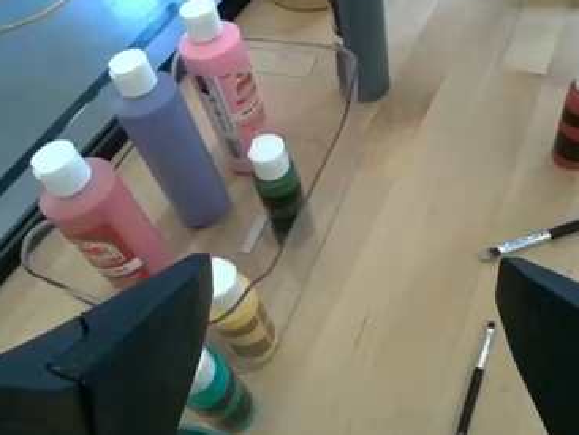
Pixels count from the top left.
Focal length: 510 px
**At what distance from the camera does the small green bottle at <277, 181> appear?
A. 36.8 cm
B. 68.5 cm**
A

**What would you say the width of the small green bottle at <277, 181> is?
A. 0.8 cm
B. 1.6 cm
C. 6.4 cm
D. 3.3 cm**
D

